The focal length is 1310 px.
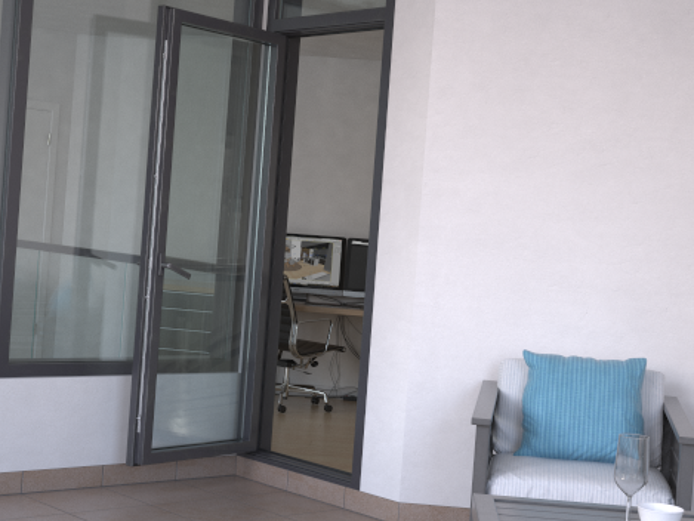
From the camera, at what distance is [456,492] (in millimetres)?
5563

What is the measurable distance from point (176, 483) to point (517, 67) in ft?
8.11

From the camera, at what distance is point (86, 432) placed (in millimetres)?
5868

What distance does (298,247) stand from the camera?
10304 mm

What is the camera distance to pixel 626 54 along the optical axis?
5486 mm

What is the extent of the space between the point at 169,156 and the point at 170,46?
1.56 feet

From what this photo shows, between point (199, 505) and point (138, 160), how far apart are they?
1.59m

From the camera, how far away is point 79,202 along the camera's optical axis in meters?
5.84

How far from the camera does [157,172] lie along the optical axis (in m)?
5.73

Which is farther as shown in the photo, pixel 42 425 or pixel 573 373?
pixel 42 425

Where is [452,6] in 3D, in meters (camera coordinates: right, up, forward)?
(0.44, 1.07, 5.53)

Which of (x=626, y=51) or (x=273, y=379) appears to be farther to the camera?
(x=273, y=379)

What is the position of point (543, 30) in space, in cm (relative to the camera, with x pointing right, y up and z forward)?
(83, 97, 551)

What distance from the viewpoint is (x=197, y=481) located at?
6209mm

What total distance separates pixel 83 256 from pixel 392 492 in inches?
67.8

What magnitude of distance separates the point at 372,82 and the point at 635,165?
510 centimetres

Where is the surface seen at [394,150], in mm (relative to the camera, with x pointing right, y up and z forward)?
(205, 478, 5683)

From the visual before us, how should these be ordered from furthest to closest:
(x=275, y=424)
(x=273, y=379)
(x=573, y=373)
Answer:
(x=275, y=424) → (x=273, y=379) → (x=573, y=373)

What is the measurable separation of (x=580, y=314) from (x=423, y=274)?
68 cm

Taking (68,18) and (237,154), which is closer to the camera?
(68,18)

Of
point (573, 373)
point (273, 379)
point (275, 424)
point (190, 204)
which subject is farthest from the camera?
point (275, 424)

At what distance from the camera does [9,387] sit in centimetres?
560

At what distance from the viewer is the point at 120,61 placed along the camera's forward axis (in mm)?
5931
